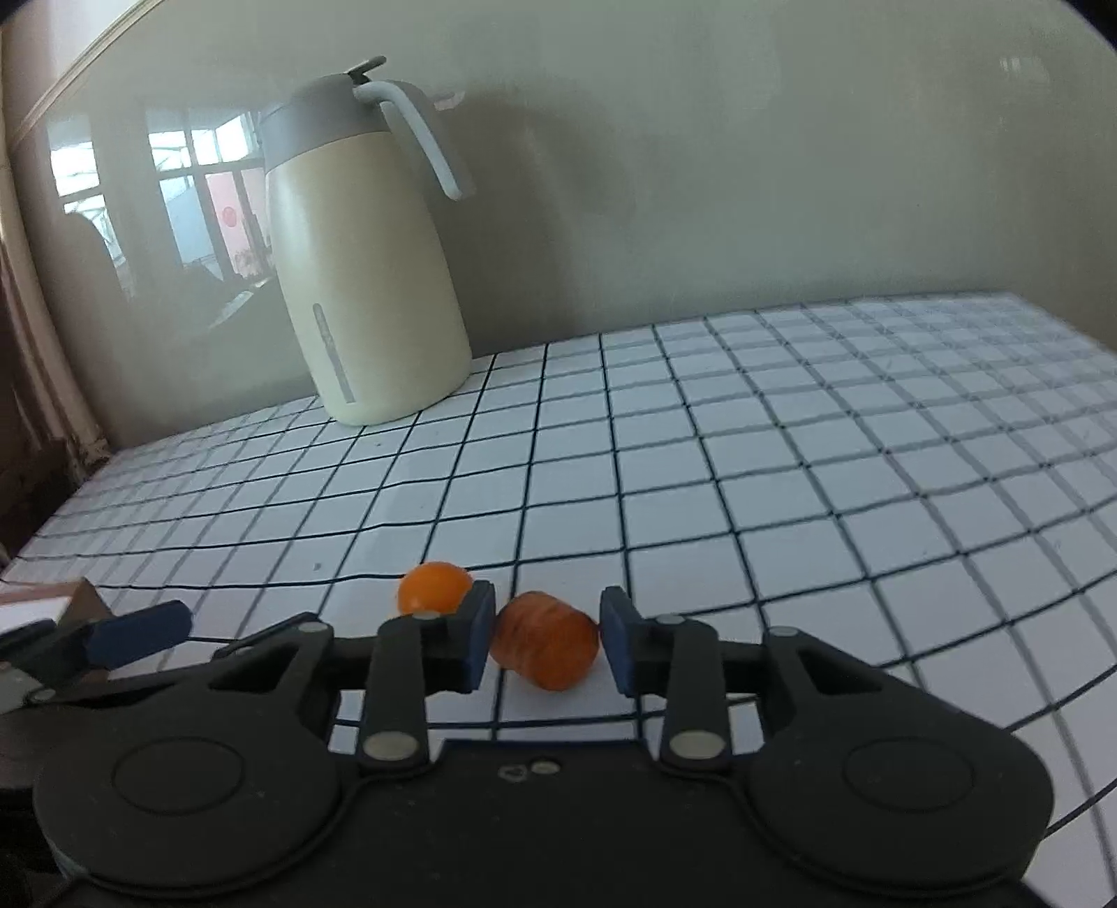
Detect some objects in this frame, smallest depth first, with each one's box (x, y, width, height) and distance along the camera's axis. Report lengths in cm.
- orange ball: [397, 562, 76, 53]; 18.0 cm
- cream thermos jug: [260, 57, 213, 368]; 32.3 cm

